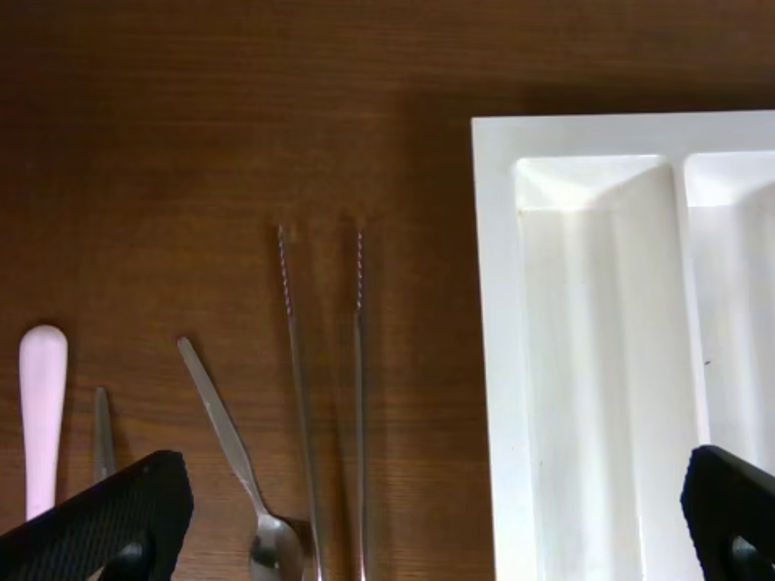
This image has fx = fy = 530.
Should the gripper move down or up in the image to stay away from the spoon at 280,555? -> up
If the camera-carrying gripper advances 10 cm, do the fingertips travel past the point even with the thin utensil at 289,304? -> no
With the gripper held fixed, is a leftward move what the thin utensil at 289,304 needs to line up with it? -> no
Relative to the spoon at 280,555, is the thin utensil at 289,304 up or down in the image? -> up
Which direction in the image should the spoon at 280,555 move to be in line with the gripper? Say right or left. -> right
